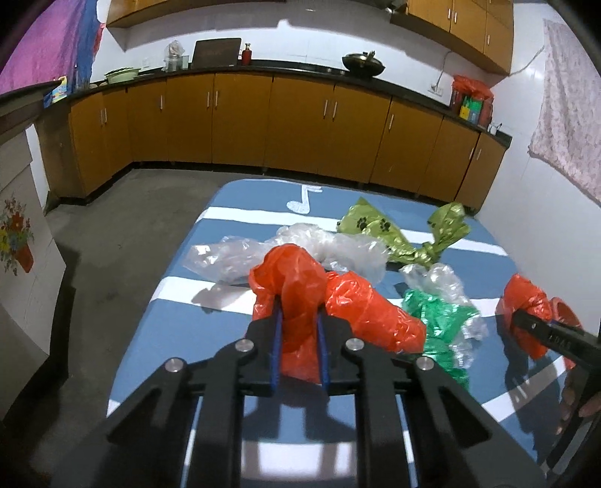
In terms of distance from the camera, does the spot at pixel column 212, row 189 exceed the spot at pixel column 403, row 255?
yes
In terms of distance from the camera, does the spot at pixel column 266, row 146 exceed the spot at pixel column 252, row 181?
yes
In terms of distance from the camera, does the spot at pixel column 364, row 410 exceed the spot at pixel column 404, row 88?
no
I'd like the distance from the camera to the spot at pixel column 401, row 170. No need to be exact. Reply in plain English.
Along the camera's viewing axis, the spot at pixel column 401, row 170 is 5 feet out.
